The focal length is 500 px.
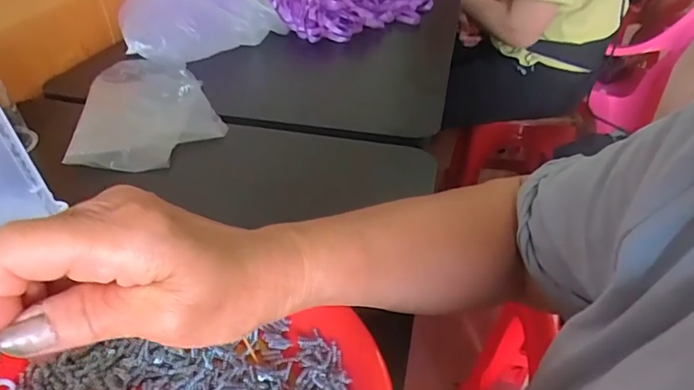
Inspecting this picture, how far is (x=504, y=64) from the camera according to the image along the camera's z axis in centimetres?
119.2

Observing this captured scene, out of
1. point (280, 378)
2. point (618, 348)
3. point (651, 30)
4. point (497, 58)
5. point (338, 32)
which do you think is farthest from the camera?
point (651, 30)

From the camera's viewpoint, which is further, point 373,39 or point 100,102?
point 373,39

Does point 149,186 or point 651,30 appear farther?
point 651,30

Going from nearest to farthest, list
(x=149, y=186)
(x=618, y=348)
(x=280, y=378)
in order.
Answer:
1. (x=618, y=348)
2. (x=280, y=378)
3. (x=149, y=186)

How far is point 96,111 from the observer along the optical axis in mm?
526

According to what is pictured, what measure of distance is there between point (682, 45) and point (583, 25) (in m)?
0.636

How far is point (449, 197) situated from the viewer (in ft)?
1.197

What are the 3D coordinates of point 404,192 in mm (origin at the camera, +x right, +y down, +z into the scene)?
(68, -2, 590)

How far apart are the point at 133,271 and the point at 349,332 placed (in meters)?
0.151

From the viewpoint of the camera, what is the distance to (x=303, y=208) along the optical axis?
0.644m

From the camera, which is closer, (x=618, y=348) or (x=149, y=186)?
(x=618, y=348)

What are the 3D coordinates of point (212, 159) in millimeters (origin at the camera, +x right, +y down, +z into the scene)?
(-161, -43, 595)

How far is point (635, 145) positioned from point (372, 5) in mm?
676

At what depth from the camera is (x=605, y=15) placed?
119.1 centimetres

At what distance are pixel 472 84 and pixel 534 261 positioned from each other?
94.7 centimetres

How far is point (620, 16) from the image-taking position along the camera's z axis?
46.52 inches

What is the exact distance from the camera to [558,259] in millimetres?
294

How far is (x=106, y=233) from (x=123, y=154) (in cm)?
32.1

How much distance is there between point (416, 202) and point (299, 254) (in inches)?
5.25

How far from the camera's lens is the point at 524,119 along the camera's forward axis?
4.115 feet

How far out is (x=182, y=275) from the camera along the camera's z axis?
0.190 meters

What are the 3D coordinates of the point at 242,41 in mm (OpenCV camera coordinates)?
(-148, -217, 703)
